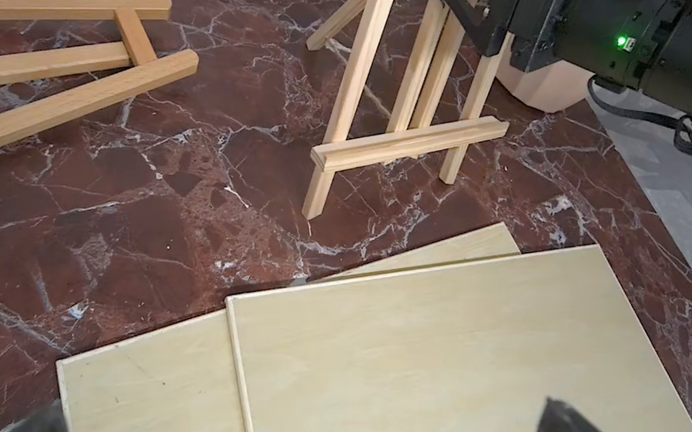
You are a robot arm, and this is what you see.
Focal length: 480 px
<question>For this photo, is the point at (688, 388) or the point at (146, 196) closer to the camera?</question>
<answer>The point at (146, 196)</answer>
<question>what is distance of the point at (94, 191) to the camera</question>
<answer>Roughly 37.4 cm</answer>
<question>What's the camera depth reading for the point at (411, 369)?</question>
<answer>Roughly 43.1 cm</answer>
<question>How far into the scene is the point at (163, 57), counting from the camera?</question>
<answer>Roughly 45.6 cm</answer>
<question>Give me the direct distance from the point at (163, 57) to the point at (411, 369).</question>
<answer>Roughly 35.6 cm</answer>
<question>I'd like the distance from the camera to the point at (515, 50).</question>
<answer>Roughly 31.9 cm</answer>
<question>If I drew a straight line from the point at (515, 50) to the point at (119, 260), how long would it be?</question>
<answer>Roughly 31.7 cm</answer>
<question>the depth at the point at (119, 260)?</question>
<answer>Roughly 36.3 cm</answer>
